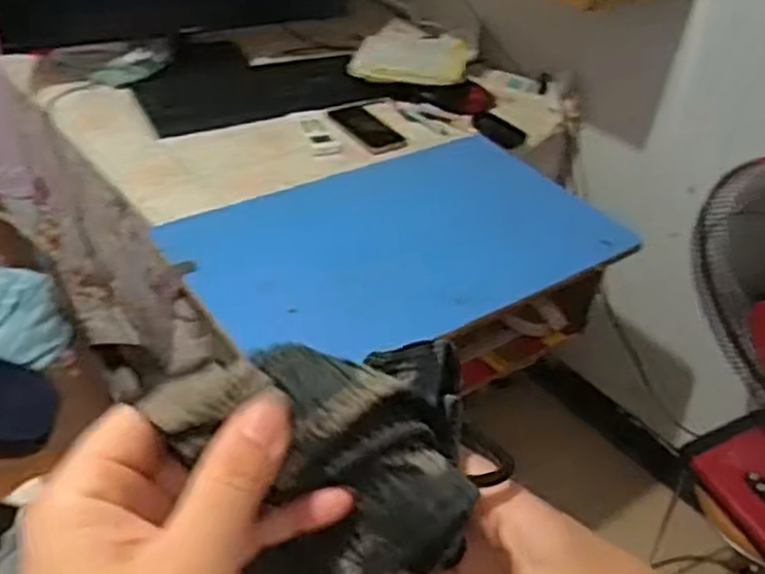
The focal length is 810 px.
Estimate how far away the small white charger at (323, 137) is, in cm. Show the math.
Edges: (311, 117), (330, 156)
True size across the view ≈ 7.6 cm
Apparent size = sqrt((330 - 311)^2 + (156 - 117)^2) = 43 px
Depth = focal length * true size / apparent size = 810 * 7.6 / 43 = 143.2 cm
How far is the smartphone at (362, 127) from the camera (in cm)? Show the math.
Edges: (336, 109), (394, 150)
True size across the view ≈ 13.1 cm
Apparent size = sqrt((394 - 336)^2 + (150 - 109)^2) = 71 px
Depth = focal length * true size / apparent size = 810 * 13.1 / 71 = 149.5 cm
